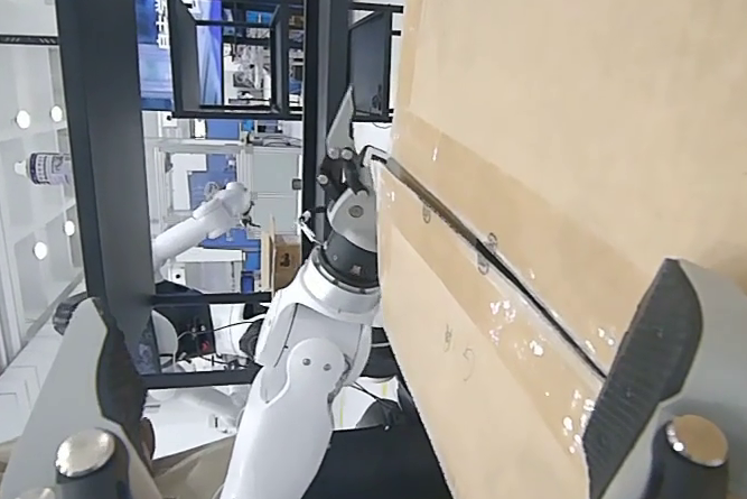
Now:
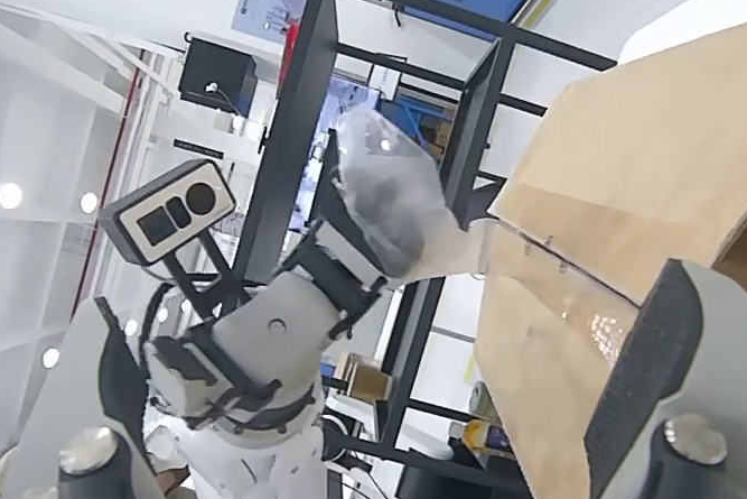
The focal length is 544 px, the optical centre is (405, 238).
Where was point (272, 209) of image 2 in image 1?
[107, 133]
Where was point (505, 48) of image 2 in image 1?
out of view
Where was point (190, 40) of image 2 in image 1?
out of view
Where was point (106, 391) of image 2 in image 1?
on the gripper
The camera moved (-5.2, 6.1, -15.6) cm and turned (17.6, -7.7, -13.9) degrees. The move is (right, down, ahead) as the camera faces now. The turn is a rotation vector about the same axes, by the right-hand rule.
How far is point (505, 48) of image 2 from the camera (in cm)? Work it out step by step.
Same point in image 1: out of view, so can't triangulate
Depth by eye ≈ 93.4 cm
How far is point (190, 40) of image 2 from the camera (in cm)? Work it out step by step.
Same point in image 1: out of view, so can't triangulate
Depth by eye ≈ 365.4 cm
